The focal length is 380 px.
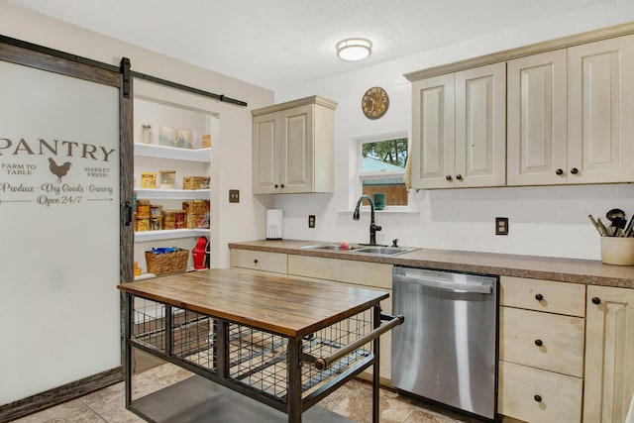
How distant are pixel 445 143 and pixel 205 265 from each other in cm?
310

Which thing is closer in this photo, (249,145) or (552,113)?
(552,113)

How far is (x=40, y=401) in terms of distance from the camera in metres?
2.42

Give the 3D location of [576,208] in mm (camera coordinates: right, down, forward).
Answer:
(1677, -19, 2453)

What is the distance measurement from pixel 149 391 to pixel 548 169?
3024 millimetres

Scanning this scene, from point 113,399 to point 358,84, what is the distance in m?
3.16

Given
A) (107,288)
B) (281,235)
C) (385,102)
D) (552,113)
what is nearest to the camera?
(552,113)

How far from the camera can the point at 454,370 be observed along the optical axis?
227 cm

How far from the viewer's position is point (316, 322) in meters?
1.30

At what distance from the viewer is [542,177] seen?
233 centimetres

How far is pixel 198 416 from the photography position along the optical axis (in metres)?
1.78

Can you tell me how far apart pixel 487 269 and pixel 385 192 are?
54.8 inches

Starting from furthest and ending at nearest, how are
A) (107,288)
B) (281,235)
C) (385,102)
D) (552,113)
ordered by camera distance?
(281,235) > (385,102) > (107,288) > (552,113)

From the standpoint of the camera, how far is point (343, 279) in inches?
111

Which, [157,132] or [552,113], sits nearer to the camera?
[552,113]

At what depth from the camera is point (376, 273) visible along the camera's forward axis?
2627 mm

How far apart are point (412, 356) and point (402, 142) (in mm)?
1783

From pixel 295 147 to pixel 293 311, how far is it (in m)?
2.34

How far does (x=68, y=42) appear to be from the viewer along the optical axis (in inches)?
102

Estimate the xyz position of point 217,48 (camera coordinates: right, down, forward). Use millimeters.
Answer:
(-803, -1318, 3057)

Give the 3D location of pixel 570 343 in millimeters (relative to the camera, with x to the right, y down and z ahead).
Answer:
(1305, 679, 1954)

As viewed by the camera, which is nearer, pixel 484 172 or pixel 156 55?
pixel 484 172

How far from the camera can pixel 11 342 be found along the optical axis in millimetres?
2336
